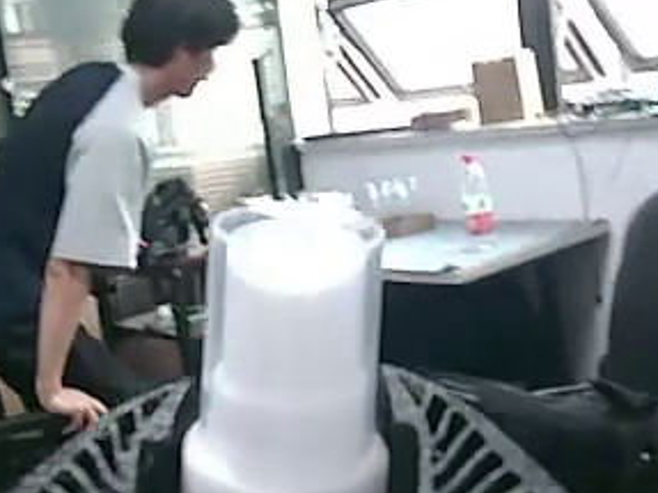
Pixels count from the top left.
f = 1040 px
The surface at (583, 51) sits 2.45 m from the camera.
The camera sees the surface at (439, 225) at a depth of 2.56 m.
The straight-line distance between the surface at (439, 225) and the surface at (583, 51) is 0.54 m.
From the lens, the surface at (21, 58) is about 2.82 m away.
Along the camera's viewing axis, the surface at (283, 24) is 3.20 m out.
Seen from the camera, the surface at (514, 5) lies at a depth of 2.56 m.
